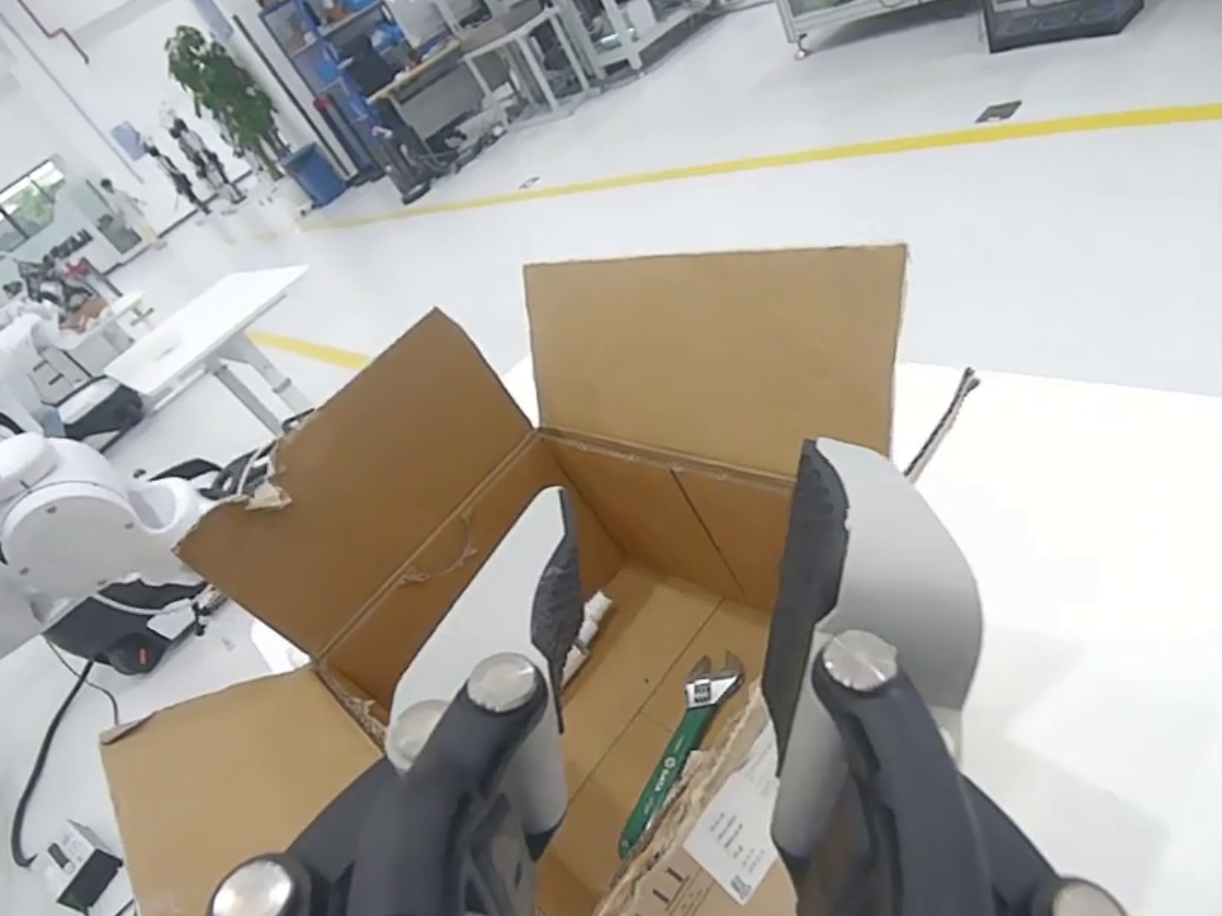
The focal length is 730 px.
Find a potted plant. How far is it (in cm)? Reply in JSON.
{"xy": [220, 88], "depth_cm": 498.0}
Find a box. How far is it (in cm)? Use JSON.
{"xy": [683, 375], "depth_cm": 41.5}
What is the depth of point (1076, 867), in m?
0.35
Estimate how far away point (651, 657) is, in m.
0.56
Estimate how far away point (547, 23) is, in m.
4.58
